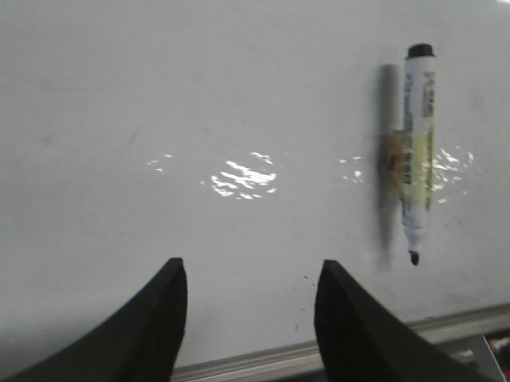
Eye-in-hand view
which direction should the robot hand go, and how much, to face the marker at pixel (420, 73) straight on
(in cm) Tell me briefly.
Slide 9.4 centimeters to the right and 4.8 centimeters up.
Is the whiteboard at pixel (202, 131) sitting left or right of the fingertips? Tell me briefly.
Confirmed: left.
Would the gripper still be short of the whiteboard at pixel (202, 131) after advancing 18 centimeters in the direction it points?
nope
